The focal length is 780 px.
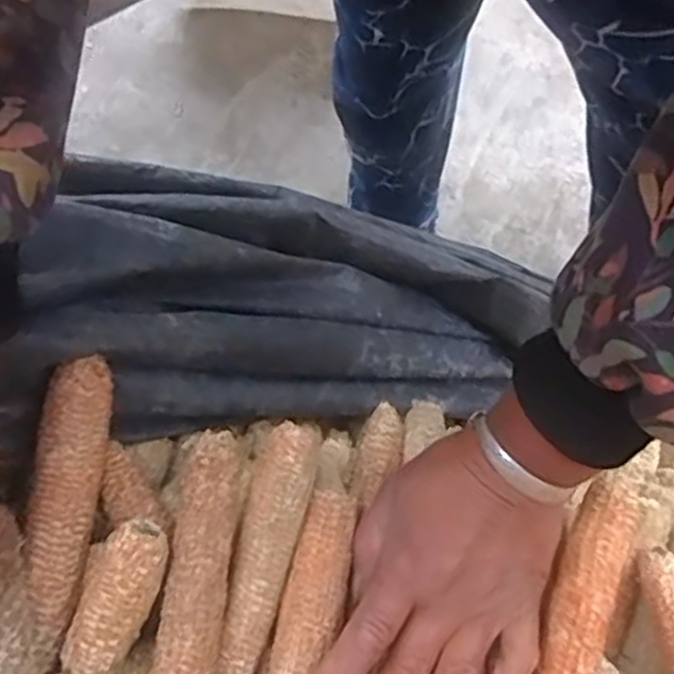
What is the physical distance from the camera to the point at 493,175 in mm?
1181

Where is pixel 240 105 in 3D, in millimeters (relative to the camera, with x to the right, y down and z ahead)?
(-154, -367, 1236)

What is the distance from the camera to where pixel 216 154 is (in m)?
1.214

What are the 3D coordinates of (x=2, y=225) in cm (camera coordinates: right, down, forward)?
(-12.0, -4.0, 28.1)

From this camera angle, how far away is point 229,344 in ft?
1.404

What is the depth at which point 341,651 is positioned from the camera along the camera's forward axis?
0.356 m

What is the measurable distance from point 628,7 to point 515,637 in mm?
451

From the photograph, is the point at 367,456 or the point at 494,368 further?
the point at 494,368

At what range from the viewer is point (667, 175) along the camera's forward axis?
11.41 inches

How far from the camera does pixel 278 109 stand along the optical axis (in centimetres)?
123.8

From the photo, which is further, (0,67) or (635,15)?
(635,15)

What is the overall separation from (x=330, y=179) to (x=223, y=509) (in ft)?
2.910

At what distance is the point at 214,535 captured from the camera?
1.220 ft

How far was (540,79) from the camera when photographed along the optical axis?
123.9cm

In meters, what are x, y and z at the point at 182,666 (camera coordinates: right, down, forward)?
(-0.070, 0.149, 0.354)

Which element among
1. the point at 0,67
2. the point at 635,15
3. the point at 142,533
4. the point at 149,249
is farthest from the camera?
the point at 635,15

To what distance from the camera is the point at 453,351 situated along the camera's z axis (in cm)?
55.9

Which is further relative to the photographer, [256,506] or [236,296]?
[236,296]

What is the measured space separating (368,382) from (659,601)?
0.684 ft

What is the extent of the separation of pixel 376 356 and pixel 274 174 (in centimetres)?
76.8

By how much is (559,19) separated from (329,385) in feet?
1.167

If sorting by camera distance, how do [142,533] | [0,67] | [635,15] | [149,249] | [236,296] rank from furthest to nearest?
[635,15], [236,296], [149,249], [142,533], [0,67]

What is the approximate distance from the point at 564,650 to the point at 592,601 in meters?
0.027
